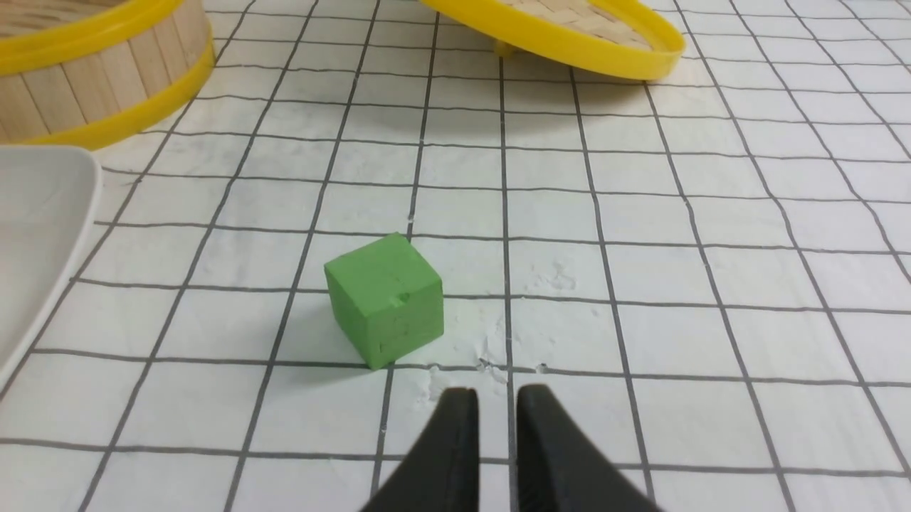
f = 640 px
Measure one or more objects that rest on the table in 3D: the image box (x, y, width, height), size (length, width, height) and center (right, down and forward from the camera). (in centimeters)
green cube: [324, 233, 119, 137]; [3.6, 3.4, 3.6]; [-2.9, 2.1, 26.1] cm

